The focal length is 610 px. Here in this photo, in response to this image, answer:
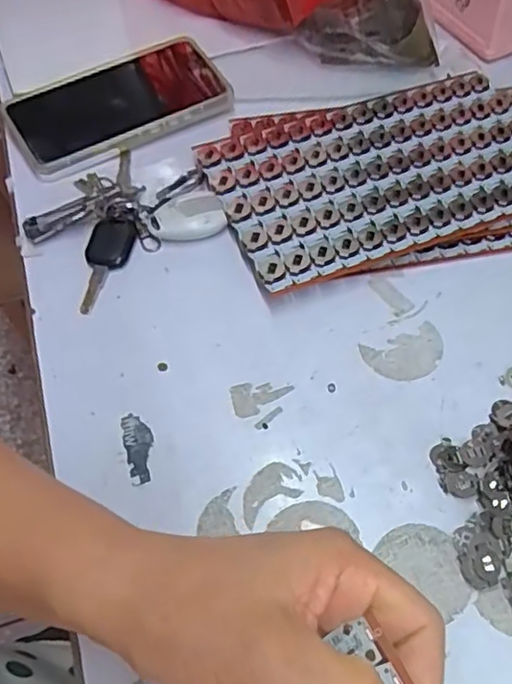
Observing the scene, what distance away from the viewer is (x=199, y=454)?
356 millimetres

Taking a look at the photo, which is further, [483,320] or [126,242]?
[126,242]

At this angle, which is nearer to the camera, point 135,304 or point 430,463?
point 430,463

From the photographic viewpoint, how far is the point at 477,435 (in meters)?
0.344

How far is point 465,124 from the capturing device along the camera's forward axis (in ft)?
1.582

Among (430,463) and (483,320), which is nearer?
(430,463)

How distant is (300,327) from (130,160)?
207 millimetres

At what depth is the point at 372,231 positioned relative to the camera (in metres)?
0.422

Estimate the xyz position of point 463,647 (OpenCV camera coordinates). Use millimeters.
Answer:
(106, 156, 280)

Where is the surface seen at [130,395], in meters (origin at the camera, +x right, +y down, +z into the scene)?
(-0.072, 0.037, 0.383)

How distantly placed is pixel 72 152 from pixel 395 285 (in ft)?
0.856

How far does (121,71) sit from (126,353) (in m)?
0.262

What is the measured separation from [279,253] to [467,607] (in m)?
0.249

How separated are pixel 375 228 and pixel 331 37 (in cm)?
19.6

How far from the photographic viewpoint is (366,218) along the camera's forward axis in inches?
16.94

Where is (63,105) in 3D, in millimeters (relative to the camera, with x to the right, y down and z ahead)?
(-143, -178, 528)

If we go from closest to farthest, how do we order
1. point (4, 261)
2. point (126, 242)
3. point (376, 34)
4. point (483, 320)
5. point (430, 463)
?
point (430, 463), point (483, 320), point (126, 242), point (376, 34), point (4, 261)

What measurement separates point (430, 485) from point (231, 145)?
0.961ft

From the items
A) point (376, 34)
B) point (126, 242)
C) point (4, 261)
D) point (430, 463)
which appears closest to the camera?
point (430, 463)

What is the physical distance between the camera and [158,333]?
40.7cm

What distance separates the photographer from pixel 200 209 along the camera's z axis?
1.480 feet

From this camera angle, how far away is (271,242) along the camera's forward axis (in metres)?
0.425

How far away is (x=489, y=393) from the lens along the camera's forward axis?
14.25 inches
